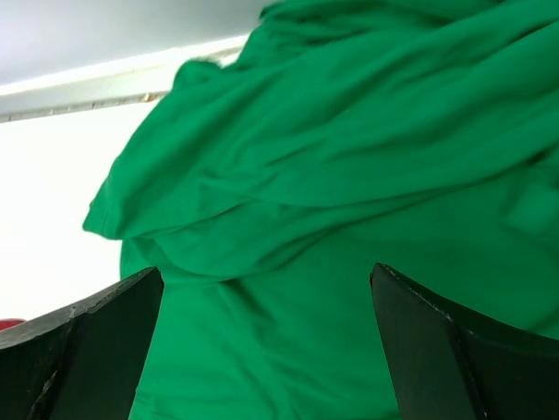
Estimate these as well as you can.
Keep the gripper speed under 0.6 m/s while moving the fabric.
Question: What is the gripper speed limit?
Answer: 0.6 m/s

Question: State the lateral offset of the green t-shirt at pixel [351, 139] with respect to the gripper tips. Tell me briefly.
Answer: Should be 4.6 cm right.

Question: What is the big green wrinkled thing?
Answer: a piece of fabric, likely clothing

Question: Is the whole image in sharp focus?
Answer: no, the right side is blurry

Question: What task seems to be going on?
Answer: folding or handling cloth

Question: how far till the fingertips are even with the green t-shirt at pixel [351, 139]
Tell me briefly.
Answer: 8.6 cm along the approach axis.

